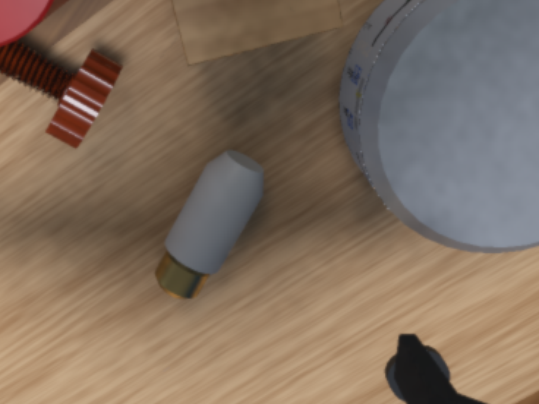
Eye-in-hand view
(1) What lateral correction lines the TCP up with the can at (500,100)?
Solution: Right by 8.8 cm.
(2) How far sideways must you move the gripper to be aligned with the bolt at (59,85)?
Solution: Left by 3.4 cm.
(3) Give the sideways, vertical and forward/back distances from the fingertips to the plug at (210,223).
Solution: Right by 1.0 cm, up by 0.6 cm and forward by 5.9 cm.
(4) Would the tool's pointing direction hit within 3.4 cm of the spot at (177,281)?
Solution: Yes.
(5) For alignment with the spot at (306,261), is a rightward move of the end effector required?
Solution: Yes.
